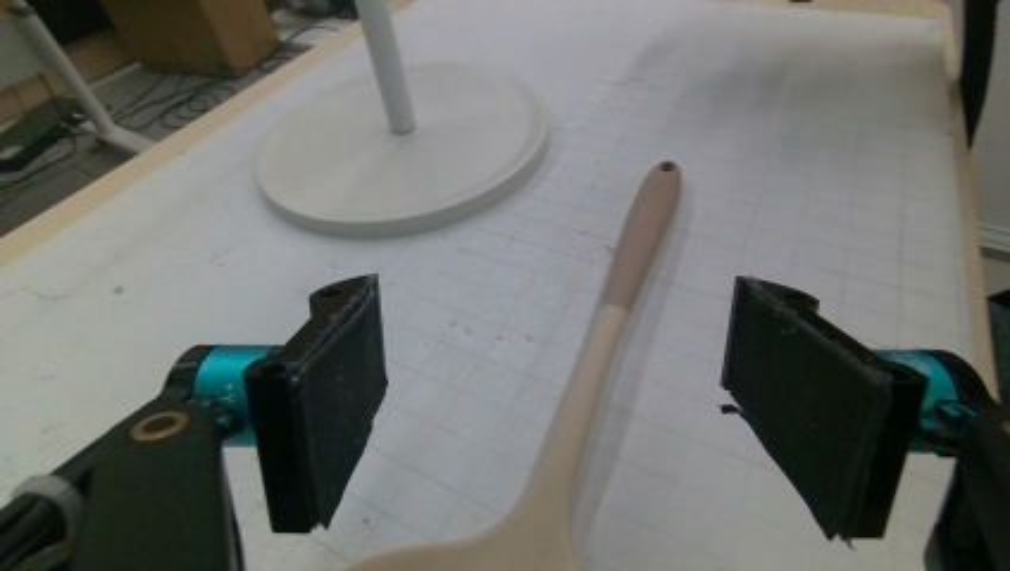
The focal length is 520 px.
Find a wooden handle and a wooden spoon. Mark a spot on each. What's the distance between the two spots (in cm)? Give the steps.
Wooden handle: pixel (646, 222), depth ≈ 27.9 cm
Wooden spoon: pixel (527, 543), depth ≈ 18.4 cm
Gap in the image plane ≈ 14.4 cm
Depth gap = 27.9 - 18.4 = 9.5 cm
Straight-line distance = √(gap in the image plane² + depth gap²) = √(14.4² + 9.5²) = 17.3 cm
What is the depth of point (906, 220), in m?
0.280
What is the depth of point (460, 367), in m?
0.239
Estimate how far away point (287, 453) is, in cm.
7.0
